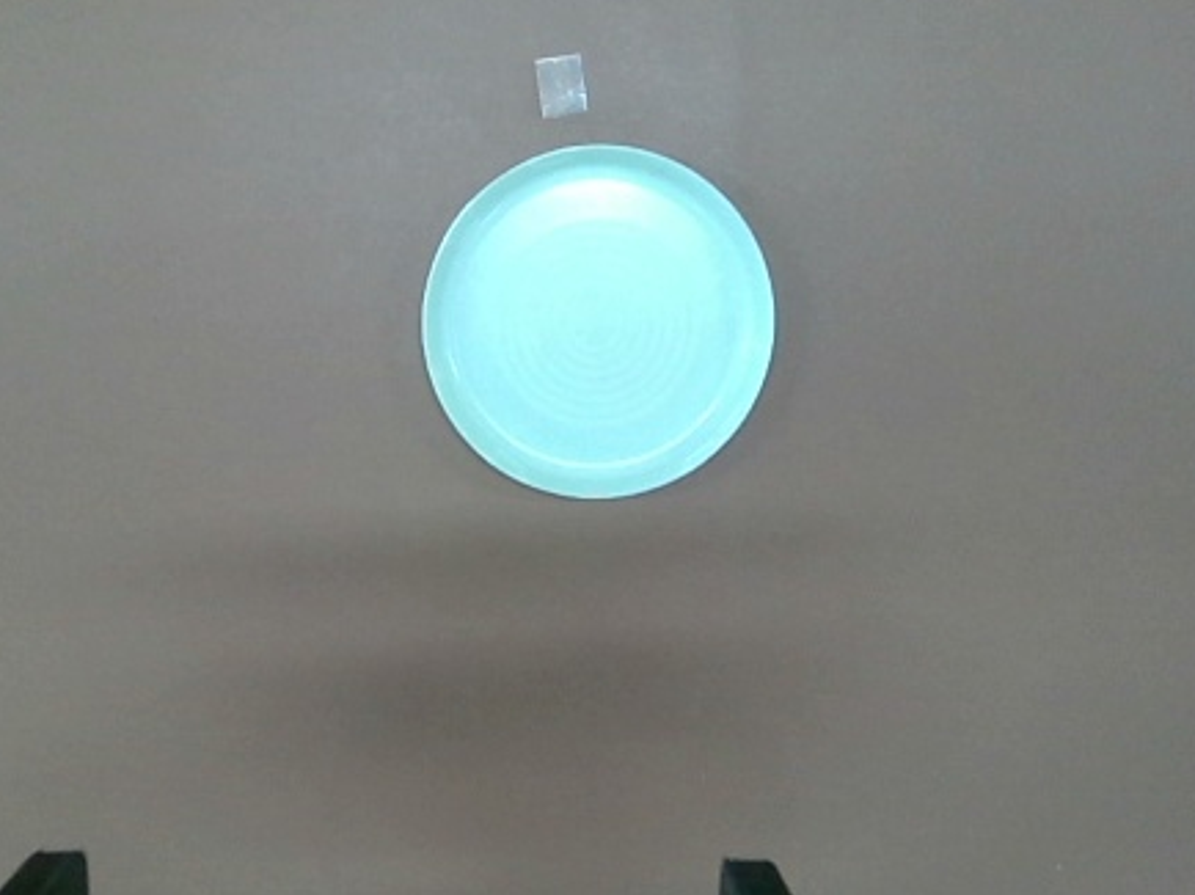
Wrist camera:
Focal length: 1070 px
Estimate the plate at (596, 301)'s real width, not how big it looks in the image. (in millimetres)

around 183 mm

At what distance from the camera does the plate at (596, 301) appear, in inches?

around 22.2 in

